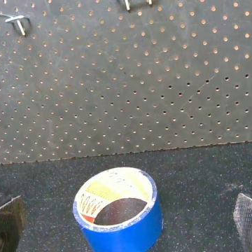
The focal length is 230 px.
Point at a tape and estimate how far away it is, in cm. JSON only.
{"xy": [119, 230], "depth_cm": 21.3}
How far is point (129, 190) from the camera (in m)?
0.290
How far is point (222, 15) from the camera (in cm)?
27.7
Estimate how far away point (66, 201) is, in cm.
32.5
